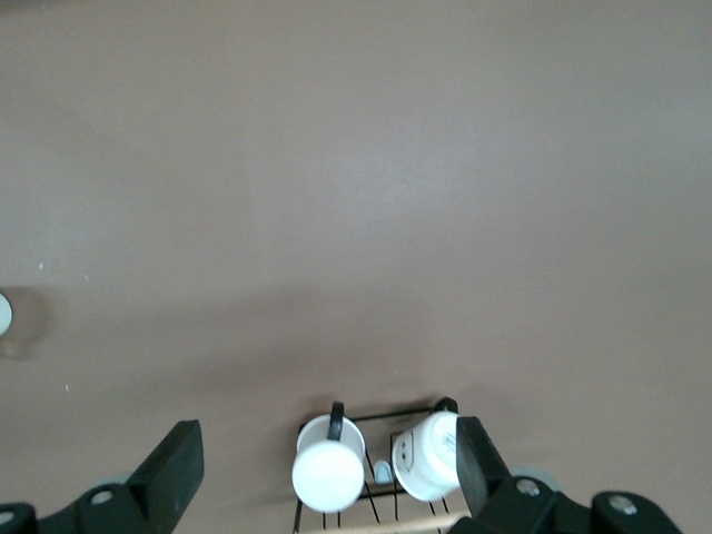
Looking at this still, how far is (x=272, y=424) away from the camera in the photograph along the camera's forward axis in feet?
2.170

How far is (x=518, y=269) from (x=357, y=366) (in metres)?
0.286

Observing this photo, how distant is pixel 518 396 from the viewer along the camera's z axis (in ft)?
2.206

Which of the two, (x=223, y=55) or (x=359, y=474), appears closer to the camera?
(x=359, y=474)

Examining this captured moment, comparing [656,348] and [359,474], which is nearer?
[359,474]

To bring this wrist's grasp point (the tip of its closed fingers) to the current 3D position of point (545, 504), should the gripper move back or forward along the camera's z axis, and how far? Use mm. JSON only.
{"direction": "back", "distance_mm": 66}

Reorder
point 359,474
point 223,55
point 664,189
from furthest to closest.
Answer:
point 664,189 → point 223,55 → point 359,474

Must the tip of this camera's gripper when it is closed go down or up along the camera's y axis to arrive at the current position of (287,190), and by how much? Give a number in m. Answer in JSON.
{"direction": "up", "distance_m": 0.173}

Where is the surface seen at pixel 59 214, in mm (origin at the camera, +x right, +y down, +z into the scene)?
(-432, -79, 616)

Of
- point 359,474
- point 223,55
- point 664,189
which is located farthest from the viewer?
point 664,189

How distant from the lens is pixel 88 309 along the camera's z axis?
0.632 meters

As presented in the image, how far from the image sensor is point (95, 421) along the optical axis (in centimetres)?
65.0

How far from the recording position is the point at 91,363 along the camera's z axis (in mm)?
640

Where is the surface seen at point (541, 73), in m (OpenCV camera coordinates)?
(0.266, -0.284, 0.623)

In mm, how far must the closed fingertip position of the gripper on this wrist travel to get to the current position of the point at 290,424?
539

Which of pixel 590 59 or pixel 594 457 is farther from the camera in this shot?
pixel 594 457

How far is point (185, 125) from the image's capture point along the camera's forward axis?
610 mm

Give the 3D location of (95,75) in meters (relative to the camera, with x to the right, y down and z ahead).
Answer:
(-0.370, -0.272, 0.598)

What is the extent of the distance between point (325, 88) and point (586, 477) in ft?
2.404

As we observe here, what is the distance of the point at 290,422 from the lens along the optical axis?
662mm

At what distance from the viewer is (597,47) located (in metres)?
0.622

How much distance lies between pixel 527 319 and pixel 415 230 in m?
0.223

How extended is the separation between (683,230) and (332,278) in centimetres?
54.4

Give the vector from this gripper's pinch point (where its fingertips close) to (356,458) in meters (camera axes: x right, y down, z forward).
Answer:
(0.008, 0.171, 0.356)

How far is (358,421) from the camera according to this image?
66.2 cm

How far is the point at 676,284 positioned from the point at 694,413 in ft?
0.706

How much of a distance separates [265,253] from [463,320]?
31.5cm
